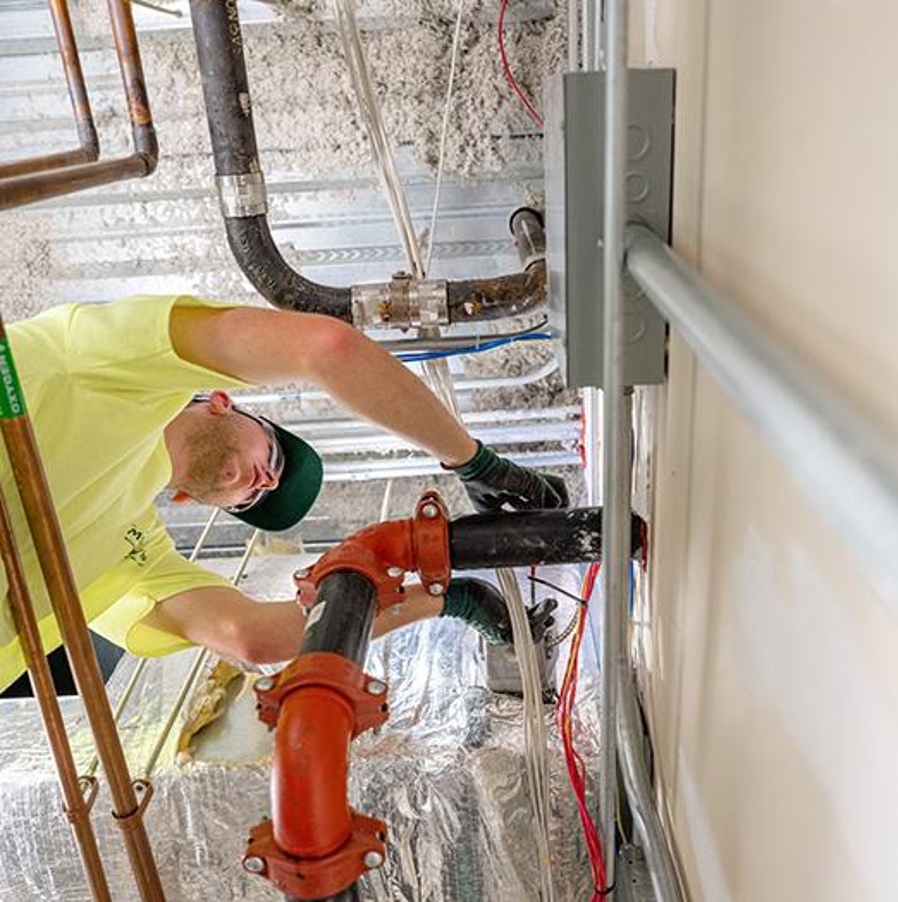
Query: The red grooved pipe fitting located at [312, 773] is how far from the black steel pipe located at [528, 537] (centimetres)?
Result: 48.3 centimetres
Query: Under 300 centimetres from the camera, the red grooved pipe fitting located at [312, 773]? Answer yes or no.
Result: yes
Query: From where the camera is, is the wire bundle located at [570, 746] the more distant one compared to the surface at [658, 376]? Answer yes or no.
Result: yes
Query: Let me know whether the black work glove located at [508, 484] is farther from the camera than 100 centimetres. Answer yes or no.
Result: yes
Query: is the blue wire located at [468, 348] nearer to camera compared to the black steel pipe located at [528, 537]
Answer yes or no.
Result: no
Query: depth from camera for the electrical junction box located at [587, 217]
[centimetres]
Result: 142.4 centimetres
